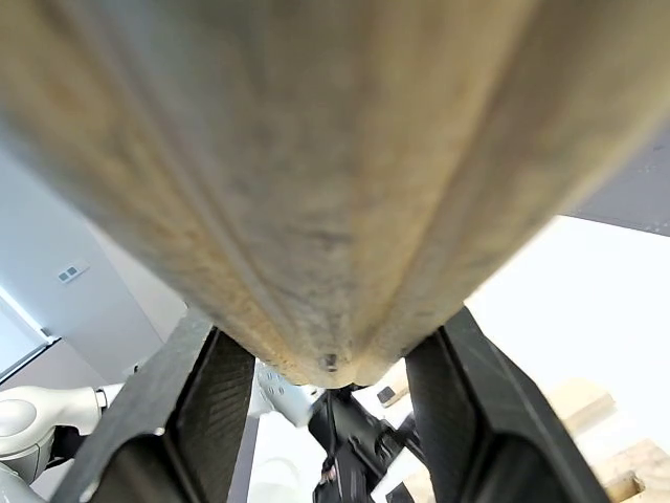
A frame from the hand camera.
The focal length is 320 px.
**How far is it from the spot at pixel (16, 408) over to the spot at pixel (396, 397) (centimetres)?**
I'd say 42.4 centimetres.

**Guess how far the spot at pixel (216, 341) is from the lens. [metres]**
0.067 metres from the camera.

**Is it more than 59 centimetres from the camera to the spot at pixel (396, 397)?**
no

